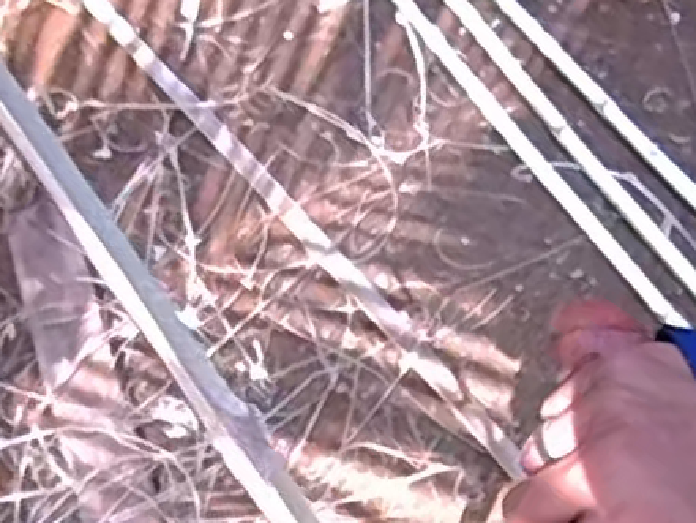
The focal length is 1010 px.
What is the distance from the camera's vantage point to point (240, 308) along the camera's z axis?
61.99 inches

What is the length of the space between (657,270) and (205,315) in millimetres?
694

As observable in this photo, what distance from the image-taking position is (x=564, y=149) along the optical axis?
1.649 m

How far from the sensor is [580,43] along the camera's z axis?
1.747 metres

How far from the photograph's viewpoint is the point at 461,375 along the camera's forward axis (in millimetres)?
1485

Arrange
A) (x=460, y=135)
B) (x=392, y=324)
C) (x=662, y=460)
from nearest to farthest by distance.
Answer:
(x=662, y=460) → (x=392, y=324) → (x=460, y=135)

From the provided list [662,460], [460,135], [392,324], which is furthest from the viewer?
[460,135]

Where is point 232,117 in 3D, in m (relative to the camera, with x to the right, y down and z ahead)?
(-0.184, -0.235, 1.749)

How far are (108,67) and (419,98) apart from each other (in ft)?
1.811

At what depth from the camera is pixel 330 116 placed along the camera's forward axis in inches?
68.41

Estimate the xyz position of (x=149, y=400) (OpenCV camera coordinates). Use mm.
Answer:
(-283, 203, 1515)

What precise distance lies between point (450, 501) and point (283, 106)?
73.9cm

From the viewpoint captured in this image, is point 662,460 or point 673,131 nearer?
point 662,460

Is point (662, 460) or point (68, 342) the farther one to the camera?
point (68, 342)

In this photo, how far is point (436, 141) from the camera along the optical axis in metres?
1.694

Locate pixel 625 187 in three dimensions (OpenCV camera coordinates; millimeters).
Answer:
(446, -120, 1593)

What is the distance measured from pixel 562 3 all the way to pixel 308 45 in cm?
47.1

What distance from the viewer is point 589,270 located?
5.103ft

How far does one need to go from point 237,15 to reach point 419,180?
50.0 centimetres

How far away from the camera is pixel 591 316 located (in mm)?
396

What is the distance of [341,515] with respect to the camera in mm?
1410

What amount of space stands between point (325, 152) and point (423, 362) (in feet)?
1.357

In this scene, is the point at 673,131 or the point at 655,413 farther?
the point at 673,131
